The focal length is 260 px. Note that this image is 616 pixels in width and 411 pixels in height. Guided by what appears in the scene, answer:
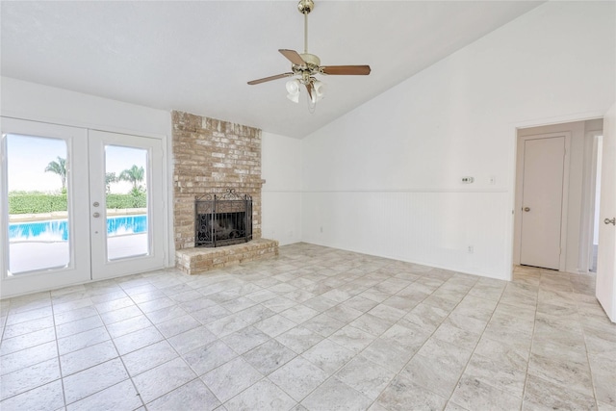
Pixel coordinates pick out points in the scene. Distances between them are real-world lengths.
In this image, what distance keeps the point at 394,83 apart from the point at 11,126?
209 inches

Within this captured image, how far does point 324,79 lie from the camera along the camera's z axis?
4129 millimetres

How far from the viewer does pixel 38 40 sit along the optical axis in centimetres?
254

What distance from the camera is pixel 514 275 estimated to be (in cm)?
397

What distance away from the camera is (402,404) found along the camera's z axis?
5.07ft

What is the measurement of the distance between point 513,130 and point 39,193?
6187 millimetres

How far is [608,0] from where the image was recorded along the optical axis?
296 centimetres

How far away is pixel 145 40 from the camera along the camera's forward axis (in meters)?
2.72

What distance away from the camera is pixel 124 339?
2.24 m

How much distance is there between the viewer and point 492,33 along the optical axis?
373cm

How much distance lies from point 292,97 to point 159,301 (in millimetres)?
2649

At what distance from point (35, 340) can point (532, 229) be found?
6.52 meters

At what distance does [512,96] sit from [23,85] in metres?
6.13

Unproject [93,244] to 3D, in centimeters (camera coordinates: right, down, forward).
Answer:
(-293, 53, 361)

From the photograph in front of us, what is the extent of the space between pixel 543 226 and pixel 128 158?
662 cm

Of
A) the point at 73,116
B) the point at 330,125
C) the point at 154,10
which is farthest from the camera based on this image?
the point at 330,125

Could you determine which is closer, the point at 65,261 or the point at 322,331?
the point at 322,331

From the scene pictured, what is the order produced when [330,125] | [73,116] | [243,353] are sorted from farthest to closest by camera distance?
[330,125] → [73,116] → [243,353]

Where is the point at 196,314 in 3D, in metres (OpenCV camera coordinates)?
(-1.12, 1.10, 2.67)

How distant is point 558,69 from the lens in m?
3.29

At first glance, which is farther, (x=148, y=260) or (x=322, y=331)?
(x=148, y=260)

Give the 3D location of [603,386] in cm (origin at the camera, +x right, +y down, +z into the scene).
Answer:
(190, 116, 169)
